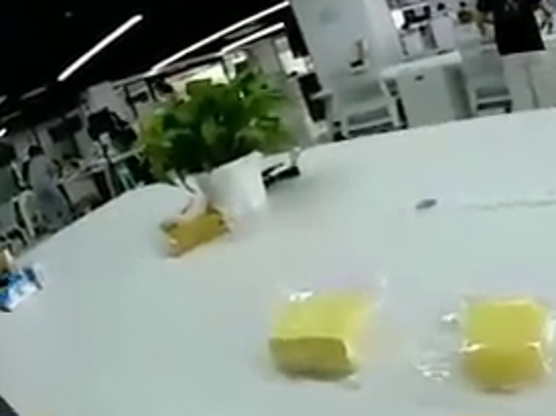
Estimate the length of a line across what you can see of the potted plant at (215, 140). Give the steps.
True size ~ 28.6 cm
Opposite edges: (193, 181), (254, 71)
Size in the image = sqrt((254 - 193)**2 + (181 - 71)**2) = 126 px
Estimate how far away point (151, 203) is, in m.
1.579
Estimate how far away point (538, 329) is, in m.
0.281
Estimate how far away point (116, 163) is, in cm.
579.2
